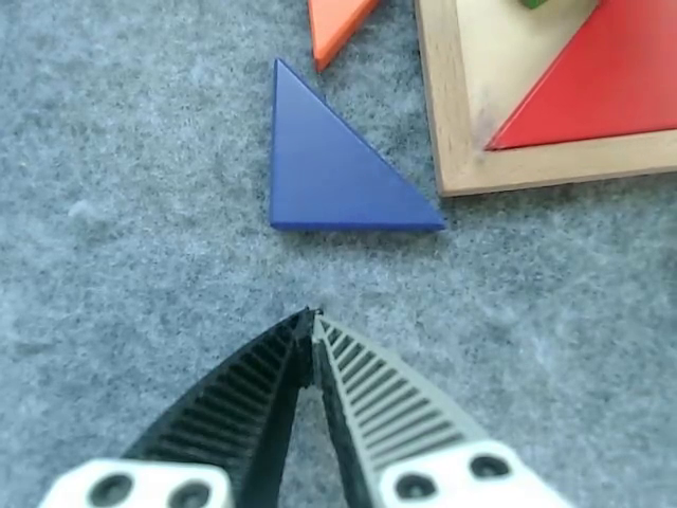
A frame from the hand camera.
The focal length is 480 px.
**Question:** Camera distance of the spot at pixel x=172, y=345?
**Answer:** approx. 13.5 centimetres

**Question:** Depth to the dark blue triangle at pixel x=329, y=175, please.
**Answer:** approx. 12.8 centimetres

**Question:** What's the depth of the spot at pixel x=349, y=384 in this frame?
**Answer:** approx. 9.7 centimetres

**Question:** distance from camera to the spot at pixel x=654, y=280?
**Answer:** approx. 13.1 centimetres

**Question:** What's the camera's distance to the spot at pixel x=18, y=489?
**Answer:** approx. 13.3 centimetres

**Question:** Tell me the distance from the camera to the spot at pixel x=359, y=173.
**Answer:** approx. 12.8 centimetres

**Question:** Please report the distance between the lens and the spot at pixel x=604, y=370.
**Answer:** approx. 13.0 centimetres

**Question:** Give the depth of the spot at pixel x=490, y=135 relative to the camera.
**Answer:** approx. 13.1 centimetres

